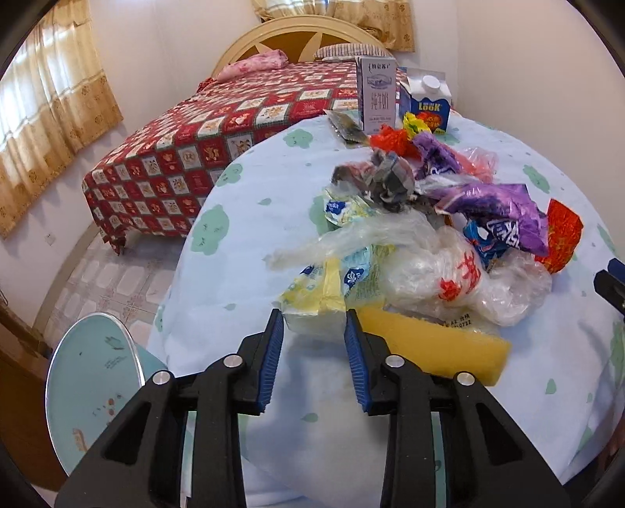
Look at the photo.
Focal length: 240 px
Along the camera's viewing axis, pixel column 419, row 334 is 10.3 centimeters out.
The scene depth at pixel column 260, row 177 is 27.4 centimeters.
The camera sees pixel column 298, row 143 at a depth of 32.4 centimeters.
